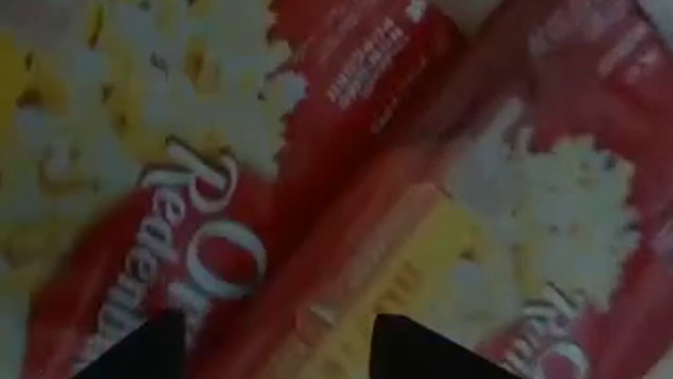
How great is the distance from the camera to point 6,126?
0.09 metres

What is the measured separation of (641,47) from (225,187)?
86 millimetres

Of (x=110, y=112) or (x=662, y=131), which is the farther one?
(x=662, y=131)

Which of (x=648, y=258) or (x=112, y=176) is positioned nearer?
(x=112, y=176)

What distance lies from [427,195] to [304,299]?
0.03m

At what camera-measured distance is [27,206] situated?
9.6 cm

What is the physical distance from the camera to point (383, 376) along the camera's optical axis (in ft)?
0.33

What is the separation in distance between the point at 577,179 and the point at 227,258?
72 mm

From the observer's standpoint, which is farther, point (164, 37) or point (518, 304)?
point (518, 304)

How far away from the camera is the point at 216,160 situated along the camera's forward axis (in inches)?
4.24

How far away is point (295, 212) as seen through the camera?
0.12 metres

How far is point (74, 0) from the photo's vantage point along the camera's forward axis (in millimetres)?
95

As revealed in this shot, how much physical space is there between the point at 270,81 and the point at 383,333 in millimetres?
47

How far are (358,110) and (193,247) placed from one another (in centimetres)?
3.9

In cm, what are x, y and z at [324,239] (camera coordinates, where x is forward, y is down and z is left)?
(11.5, 0.9, 0.3)

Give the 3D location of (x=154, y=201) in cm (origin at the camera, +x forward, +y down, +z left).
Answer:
(10.4, 0.2, 3.1)

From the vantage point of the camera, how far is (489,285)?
0.13 m

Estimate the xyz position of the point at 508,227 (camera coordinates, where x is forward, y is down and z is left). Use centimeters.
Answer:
(12.9, 0.8, -3.3)

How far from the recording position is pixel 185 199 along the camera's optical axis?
0.11 m

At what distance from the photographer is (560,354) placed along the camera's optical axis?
0.14m
